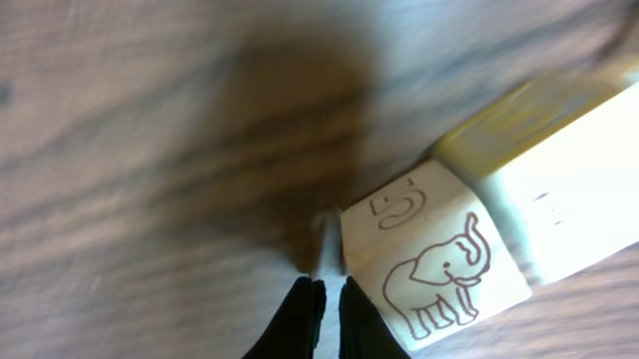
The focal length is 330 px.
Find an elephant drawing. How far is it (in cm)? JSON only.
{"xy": [429, 282], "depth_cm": 7.4}
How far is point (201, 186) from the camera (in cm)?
9.6
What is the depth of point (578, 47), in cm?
8.1
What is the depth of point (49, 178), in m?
0.097
